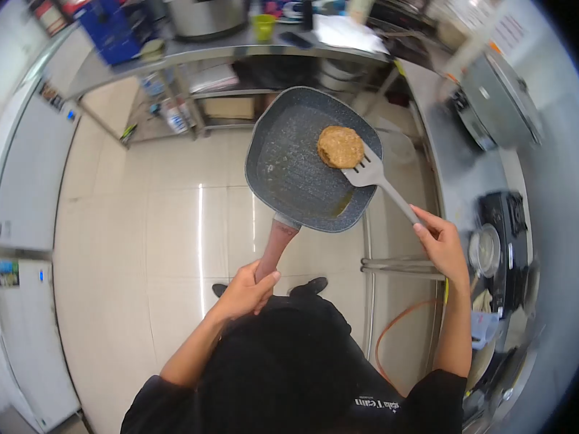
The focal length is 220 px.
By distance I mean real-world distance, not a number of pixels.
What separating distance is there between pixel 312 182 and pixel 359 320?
4.760ft

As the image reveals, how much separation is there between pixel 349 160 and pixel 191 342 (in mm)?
424

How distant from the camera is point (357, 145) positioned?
1.252ft

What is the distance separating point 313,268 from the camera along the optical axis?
1.488 metres

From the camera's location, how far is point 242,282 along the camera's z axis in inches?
13.82

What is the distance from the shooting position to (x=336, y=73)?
39.73 inches

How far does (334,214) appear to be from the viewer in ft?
1.429

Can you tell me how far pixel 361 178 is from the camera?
0.392 metres

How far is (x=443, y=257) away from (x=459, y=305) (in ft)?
0.293

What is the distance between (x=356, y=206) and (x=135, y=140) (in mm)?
1868

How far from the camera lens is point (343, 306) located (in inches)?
58.75

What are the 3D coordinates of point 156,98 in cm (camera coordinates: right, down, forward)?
(-111.5, -104.1, 147.1)

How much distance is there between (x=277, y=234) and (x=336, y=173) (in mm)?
171

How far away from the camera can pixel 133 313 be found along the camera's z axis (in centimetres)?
119.6

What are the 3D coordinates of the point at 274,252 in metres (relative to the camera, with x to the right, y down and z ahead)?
(-0.025, 0.060, 0.379)

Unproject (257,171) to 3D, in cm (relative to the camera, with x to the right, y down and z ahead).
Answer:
(-5.6, -8.1, 38.6)

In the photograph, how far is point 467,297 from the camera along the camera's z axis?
258 mm
